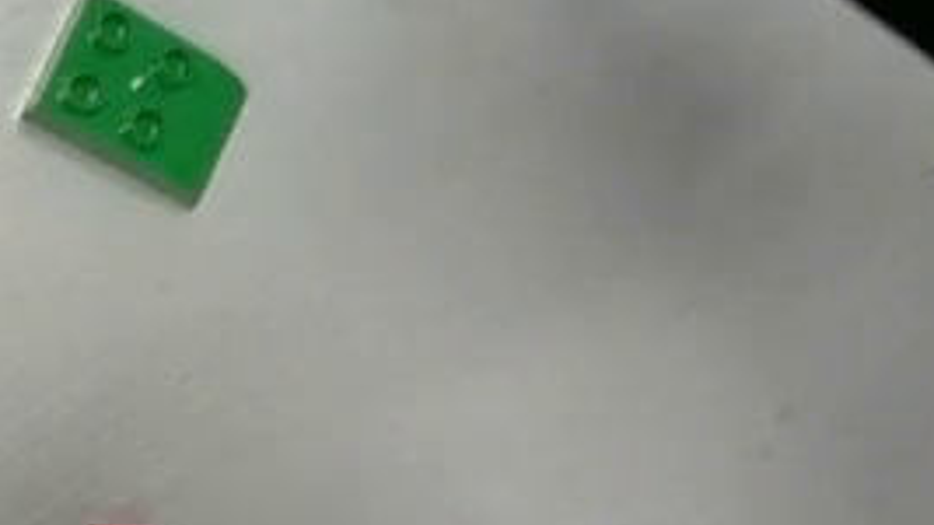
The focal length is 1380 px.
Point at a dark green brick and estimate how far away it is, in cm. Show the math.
Position in the image: (134, 96)
Edges: (57, 52), (226, 136)
Size in the image = √((226 − 57)² + (136 − 52)²) = 189 px
Physical size ≈ 4.4 cm
Depth = focal length × physical size ÷ size in the image = 1380 × 4.4 ÷ 189 = 32.1 cm
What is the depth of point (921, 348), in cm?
47.2
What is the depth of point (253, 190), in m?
0.356
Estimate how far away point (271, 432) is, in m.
0.363
